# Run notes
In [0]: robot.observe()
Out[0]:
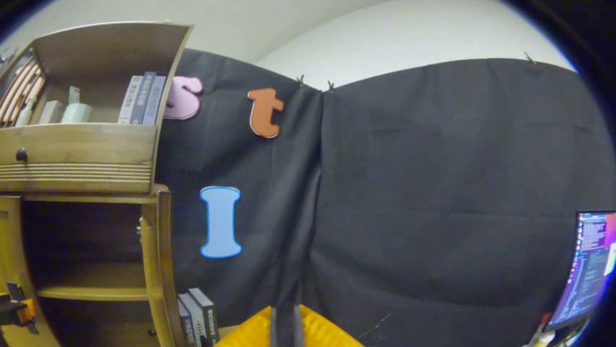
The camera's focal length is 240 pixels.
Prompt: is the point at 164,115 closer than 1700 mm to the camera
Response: Yes

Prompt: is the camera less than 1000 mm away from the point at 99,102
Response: Yes

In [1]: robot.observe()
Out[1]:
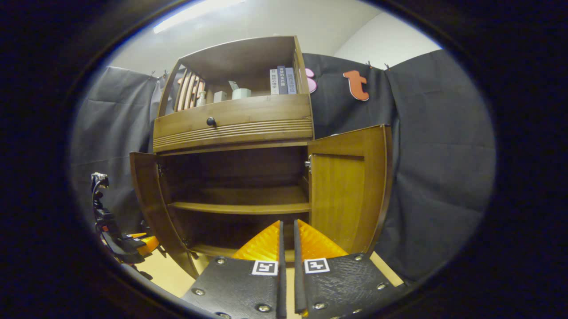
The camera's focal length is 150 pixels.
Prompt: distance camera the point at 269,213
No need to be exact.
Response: 406 mm

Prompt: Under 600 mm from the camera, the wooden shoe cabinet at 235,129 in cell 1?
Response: Yes

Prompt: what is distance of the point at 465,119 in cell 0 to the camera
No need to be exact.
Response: 662 mm

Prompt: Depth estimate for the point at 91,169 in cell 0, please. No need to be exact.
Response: 278 mm

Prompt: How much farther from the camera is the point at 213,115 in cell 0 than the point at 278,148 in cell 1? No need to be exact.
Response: 151 mm

